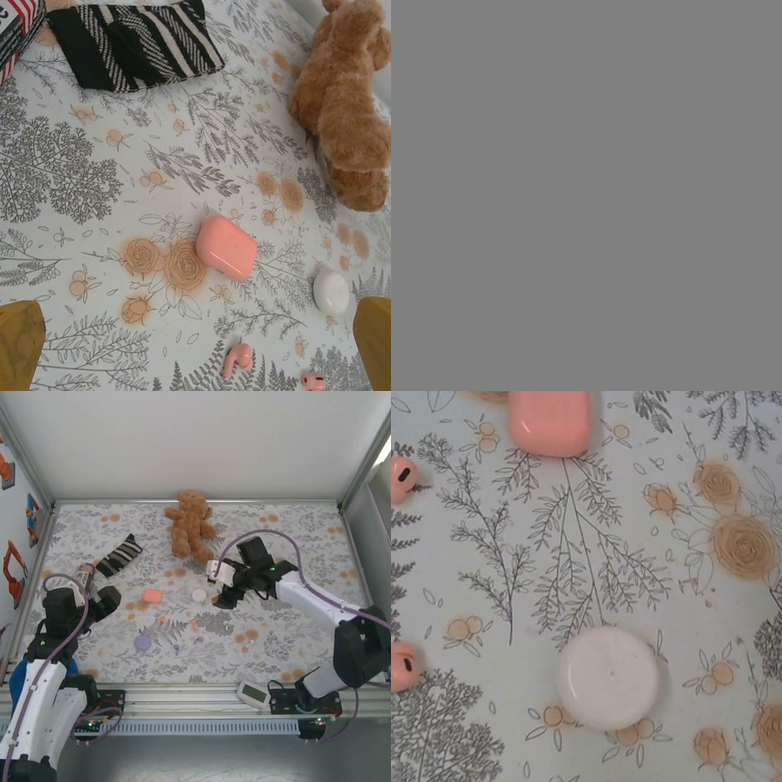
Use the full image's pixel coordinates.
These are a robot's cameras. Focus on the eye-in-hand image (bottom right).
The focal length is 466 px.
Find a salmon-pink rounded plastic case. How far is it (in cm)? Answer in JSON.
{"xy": [549, 408], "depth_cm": 24.1}
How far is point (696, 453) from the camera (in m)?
0.278
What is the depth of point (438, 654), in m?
0.220
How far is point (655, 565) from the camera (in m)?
0.254
